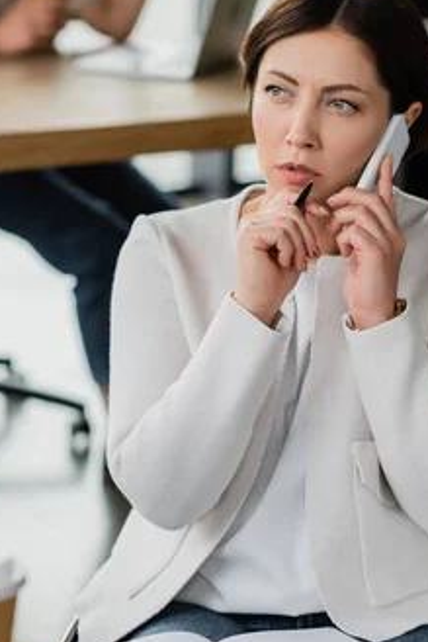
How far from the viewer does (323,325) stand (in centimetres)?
201

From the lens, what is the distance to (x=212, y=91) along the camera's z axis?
3516 millimetres

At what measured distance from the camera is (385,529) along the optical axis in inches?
76.4

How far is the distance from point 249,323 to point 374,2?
0.39m

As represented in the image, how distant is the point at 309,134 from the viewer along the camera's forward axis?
1998 mm

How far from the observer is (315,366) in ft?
6.48

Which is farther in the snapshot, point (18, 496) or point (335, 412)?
point (18, 496)

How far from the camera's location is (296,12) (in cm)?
200

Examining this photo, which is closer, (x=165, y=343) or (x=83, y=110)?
(x=165, y=343)

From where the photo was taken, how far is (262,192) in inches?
82.3

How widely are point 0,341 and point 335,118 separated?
9.71 feet

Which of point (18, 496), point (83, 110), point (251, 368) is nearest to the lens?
point (251, 368)

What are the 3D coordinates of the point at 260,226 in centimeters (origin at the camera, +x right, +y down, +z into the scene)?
(5, -10, 190)

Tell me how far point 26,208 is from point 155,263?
1799 mm

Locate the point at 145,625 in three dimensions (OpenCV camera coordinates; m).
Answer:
(-0.07, 0.31, 1.94)

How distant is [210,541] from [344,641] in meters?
0.17

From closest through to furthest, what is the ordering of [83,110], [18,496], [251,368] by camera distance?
[251,368] → [83,110] → [18,496]

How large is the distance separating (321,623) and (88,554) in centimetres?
165

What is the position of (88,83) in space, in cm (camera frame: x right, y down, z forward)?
(-24, -45, 353)

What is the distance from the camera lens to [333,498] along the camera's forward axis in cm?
193

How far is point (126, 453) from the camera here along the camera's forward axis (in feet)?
6.25

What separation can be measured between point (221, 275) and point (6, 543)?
1.70 m

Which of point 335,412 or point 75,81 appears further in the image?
point 75,81
